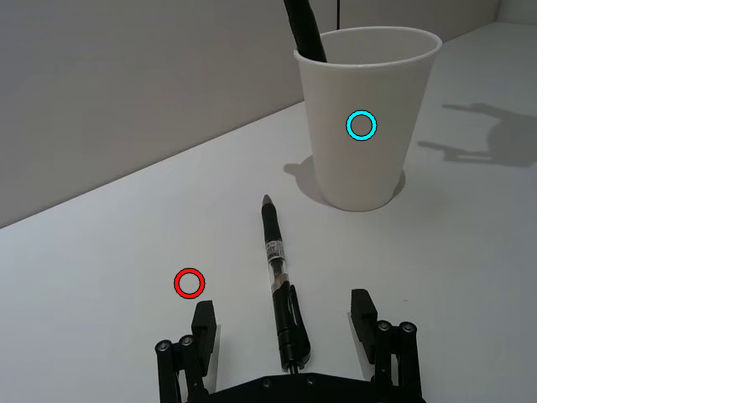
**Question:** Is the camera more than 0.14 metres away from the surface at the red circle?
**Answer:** Yes

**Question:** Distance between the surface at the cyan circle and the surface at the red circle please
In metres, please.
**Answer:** 0.148 metres

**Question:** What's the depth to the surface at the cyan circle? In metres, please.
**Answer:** 0.199 metres

